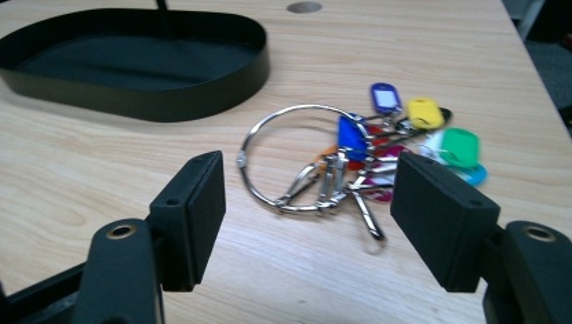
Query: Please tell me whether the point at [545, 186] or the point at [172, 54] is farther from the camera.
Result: the point at [172, 54]
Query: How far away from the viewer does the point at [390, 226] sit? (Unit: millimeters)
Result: about 158 mm
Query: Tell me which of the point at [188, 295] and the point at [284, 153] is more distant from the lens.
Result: the point at [284, 153]
